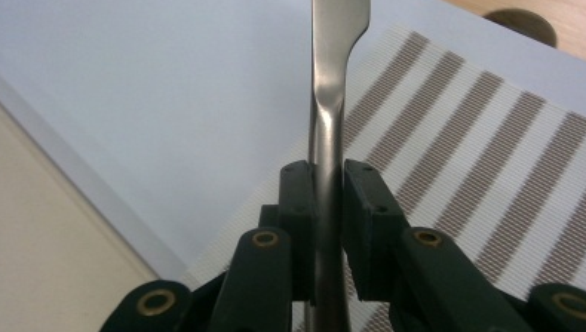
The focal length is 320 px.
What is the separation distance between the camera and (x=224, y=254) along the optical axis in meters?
0.16

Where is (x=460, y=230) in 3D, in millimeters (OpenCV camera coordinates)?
(77, 30, 147)

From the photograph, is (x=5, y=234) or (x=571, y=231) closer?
(x=571, y=231)

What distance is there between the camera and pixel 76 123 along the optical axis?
205 millimetres

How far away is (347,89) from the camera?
0.18 metres

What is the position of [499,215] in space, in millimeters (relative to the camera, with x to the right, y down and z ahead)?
(95, 23, 147)

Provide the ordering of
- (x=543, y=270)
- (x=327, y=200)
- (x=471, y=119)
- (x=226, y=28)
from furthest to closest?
1. (x=226, y=28)
2. (x=471, y=119)
3. (x=543, y=270)
4. (x=327, y=200)

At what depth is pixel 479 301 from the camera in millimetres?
52

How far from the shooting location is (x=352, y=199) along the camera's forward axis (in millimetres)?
88

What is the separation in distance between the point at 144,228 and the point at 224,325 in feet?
0.47

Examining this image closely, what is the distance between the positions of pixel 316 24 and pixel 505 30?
0.463 ft

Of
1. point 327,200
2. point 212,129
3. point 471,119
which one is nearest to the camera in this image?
point 327,200

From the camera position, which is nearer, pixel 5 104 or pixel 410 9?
pixel 410 9

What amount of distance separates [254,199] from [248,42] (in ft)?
0.34

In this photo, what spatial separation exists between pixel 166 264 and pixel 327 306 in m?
0.11

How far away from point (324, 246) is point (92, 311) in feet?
0.45

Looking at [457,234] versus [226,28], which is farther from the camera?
[226,28]

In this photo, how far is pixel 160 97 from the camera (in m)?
0.20

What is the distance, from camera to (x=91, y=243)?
0.17 m

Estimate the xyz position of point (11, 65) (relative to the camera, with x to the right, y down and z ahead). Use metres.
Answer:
(-0.200, -0.071, 0.230)

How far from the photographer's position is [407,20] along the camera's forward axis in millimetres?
194

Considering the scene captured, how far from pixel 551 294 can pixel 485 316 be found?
1.8 centimetres

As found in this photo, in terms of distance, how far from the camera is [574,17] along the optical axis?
0.583 feet
